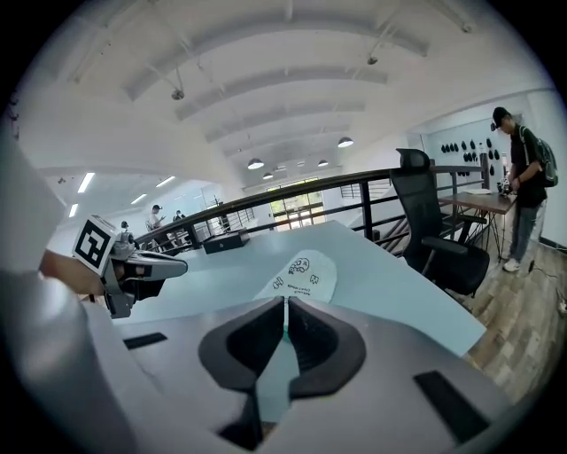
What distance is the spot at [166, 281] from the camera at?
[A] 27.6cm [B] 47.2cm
B
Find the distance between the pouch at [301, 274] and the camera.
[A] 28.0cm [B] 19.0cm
A
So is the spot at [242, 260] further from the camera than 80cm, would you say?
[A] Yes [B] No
B
